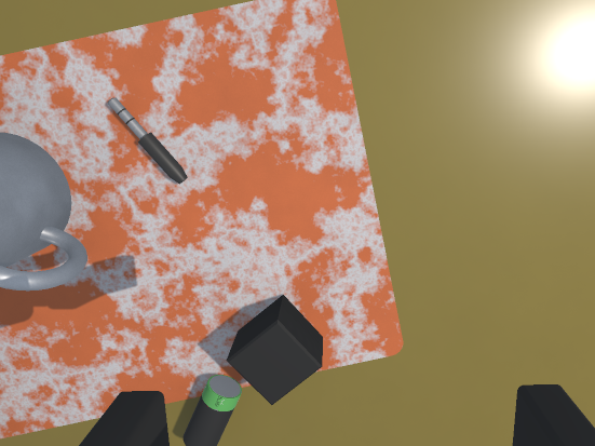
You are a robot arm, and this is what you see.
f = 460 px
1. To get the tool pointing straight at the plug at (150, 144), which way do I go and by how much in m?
0.120 to the left / 0.040 up
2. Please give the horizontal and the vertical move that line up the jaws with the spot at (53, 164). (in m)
0.186 to the left / 0.027 up
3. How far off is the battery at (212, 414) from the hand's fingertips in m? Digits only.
0.271
